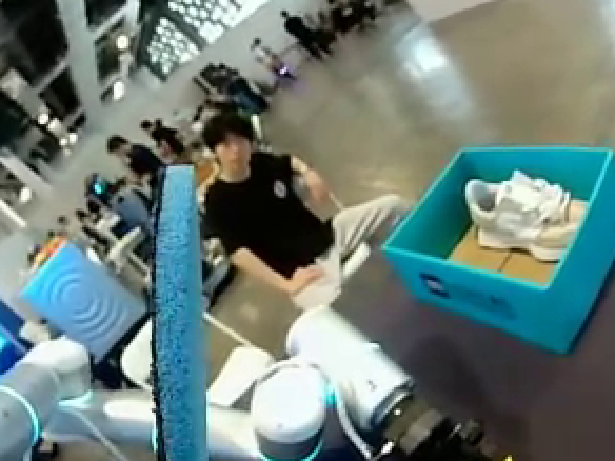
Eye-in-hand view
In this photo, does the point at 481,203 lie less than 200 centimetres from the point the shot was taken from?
Yes.
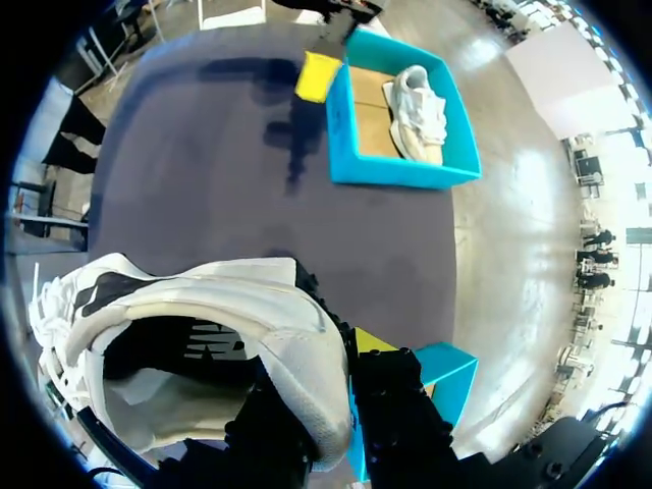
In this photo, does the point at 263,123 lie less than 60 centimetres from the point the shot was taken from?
Yes.
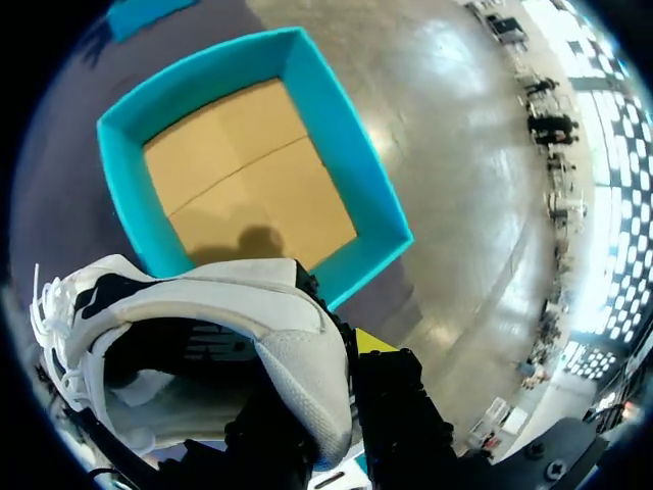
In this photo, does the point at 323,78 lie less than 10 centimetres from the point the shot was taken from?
No.
